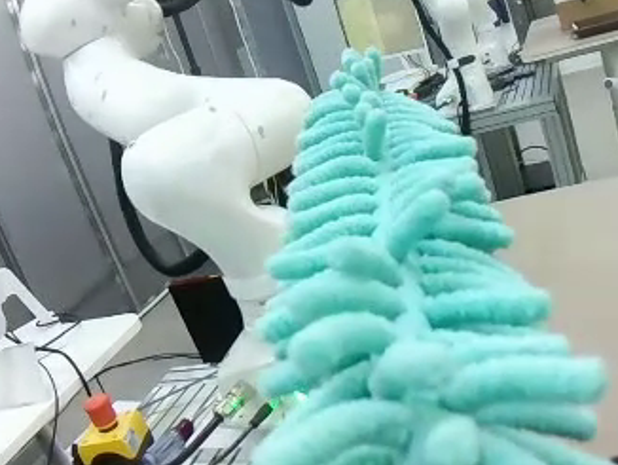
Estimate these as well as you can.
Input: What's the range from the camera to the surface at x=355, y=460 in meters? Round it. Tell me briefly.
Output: About 0.1 m.
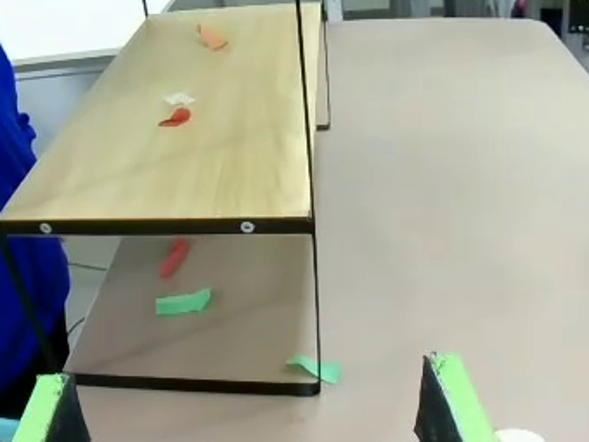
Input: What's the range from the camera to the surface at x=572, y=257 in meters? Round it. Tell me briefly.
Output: About 0.5 m.
